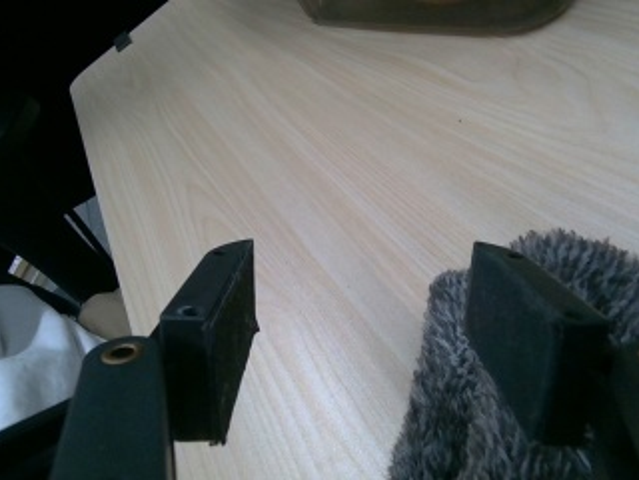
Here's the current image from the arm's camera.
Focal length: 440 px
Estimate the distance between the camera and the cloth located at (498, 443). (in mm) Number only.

97

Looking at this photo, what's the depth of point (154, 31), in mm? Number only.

507

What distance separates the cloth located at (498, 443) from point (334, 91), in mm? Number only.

232

